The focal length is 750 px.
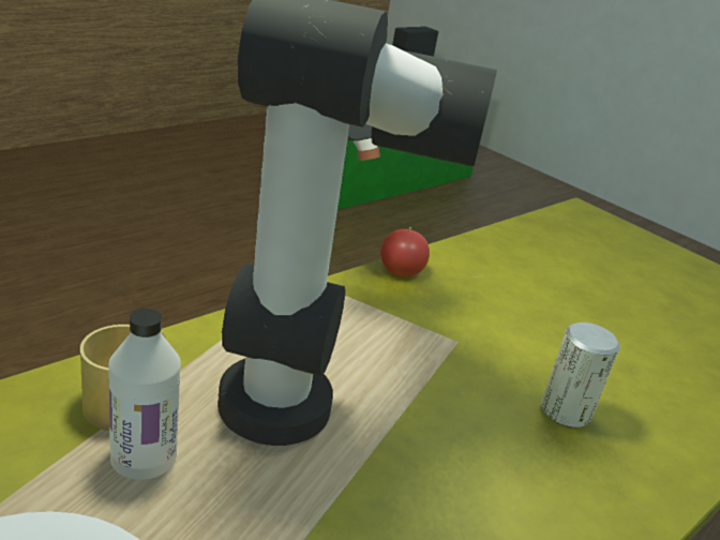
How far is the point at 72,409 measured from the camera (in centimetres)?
84.0

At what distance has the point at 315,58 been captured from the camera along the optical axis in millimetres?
629

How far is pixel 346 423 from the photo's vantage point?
2.921 feet

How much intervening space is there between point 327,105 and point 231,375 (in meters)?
0.37

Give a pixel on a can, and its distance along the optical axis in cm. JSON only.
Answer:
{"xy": [580, 374], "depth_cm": 90.7}

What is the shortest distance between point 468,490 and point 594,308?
0.52 metres

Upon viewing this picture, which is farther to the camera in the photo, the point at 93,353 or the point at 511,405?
the point at 511,405

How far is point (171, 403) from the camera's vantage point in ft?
2.43

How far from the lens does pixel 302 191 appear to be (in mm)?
706

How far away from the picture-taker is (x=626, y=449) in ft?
3.05

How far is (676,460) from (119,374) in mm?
671

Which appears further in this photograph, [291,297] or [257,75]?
[291,297]

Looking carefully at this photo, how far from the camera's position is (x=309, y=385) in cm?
85.8

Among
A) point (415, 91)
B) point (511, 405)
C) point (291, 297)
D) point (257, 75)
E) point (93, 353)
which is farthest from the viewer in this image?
point (511, 405)

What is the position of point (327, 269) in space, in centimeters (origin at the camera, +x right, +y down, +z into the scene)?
(-3.5, -0.1, 78.8)

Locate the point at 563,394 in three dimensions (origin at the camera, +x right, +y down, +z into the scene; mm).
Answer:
(252, 155, 930)

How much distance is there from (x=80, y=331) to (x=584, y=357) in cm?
149.6

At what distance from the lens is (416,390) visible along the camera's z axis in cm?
96.6
